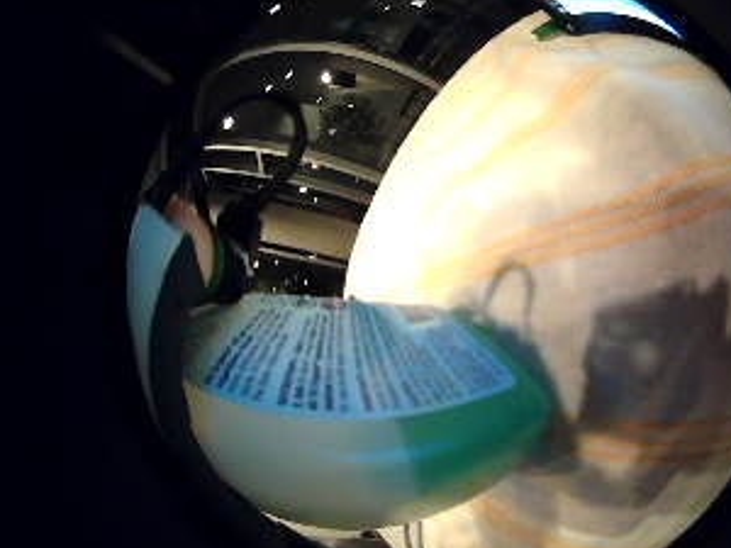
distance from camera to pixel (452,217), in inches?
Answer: The range from the camera to pixel (452,217) is 4.7 inches.
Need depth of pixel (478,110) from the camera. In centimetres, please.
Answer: The depth of pixel (478,110) is 10.3 centimetres.
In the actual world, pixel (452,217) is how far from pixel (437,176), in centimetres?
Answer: distance from pixel (452,217) to pixel (437,176) is roughly 6.3 centimetres
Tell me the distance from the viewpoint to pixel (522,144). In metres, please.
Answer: The distance between the lens and pixel (522,144) is 0.061 metres.
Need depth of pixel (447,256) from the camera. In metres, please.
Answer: Along the camera's viewing axis, pixel (447,256) is 0.116 metres out.
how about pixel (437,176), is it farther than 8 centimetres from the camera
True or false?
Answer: true
